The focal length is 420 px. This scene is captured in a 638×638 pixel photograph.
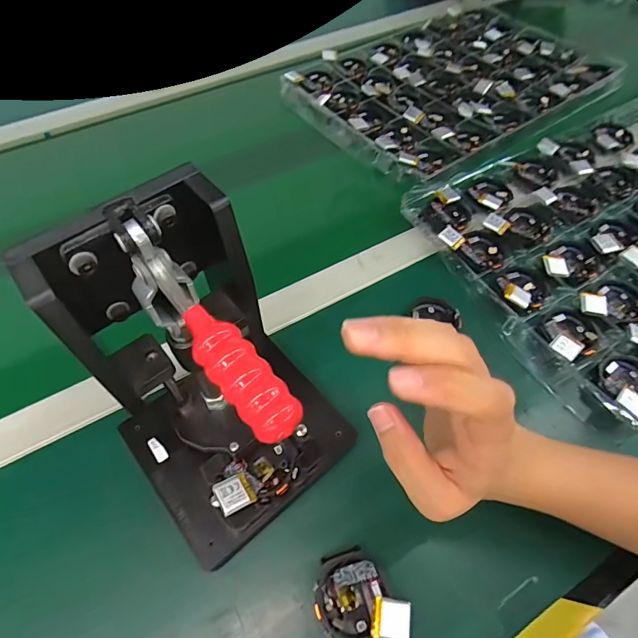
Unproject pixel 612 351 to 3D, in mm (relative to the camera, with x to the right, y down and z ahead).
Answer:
(262, 29, 383)

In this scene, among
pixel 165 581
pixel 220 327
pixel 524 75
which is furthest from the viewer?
pixel 524 75

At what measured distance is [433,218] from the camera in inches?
18.21

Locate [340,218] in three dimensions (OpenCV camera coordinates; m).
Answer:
(0.028, -0.131, 0.557)

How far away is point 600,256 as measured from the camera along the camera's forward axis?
1.414ft

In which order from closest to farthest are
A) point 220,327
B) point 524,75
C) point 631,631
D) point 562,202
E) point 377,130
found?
point 220,327
point 562,202
point 377,130
point 524,75
point 631,631

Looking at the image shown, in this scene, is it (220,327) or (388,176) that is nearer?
(220,327)

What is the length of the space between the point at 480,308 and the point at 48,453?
39.7 centimetres

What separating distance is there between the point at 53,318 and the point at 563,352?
37.2cm

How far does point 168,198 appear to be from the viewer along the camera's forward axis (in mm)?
205

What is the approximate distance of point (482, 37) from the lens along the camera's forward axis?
0.693m

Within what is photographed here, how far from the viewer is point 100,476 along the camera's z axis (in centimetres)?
33.0

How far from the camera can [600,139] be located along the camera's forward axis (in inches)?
20.64

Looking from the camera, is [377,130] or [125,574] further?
[377,130]

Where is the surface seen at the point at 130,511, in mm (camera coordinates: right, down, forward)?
(-139, 142, 312)

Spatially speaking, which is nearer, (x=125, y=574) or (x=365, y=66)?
(x=125, y=574)

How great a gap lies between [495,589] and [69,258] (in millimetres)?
338

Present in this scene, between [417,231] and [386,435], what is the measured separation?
0.989 feet

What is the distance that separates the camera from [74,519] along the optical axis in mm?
311

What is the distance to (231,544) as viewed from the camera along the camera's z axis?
0.936 feet

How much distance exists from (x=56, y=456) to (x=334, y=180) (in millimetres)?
429

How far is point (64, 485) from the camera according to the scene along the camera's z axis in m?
0.327

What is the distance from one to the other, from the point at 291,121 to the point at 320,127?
0.159 feet
